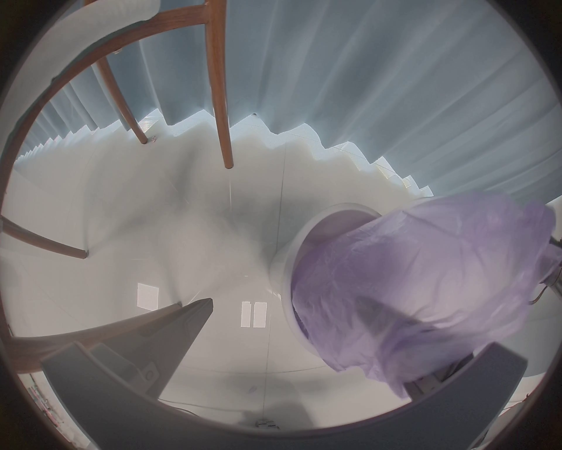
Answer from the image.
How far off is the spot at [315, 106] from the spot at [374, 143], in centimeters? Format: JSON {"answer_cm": 25.9}
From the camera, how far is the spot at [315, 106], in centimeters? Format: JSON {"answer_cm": 39.9}
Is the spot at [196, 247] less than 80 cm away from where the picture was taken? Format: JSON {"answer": true}
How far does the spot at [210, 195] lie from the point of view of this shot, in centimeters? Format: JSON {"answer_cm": 40.0}
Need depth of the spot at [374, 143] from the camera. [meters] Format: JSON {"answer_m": 0.470}
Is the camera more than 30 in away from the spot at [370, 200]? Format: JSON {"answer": false}
